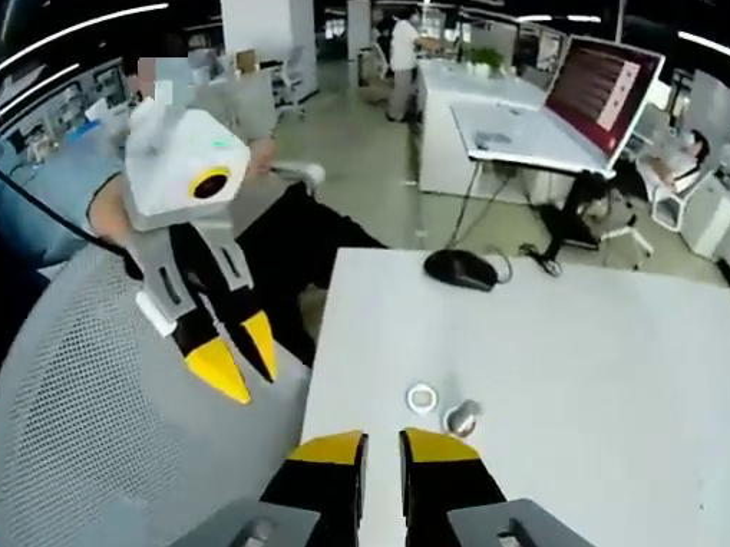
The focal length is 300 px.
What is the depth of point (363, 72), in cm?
383.3
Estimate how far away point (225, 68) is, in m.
2.686
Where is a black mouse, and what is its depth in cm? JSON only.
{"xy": [458, 267], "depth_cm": 42.3}
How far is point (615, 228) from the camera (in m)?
1.655
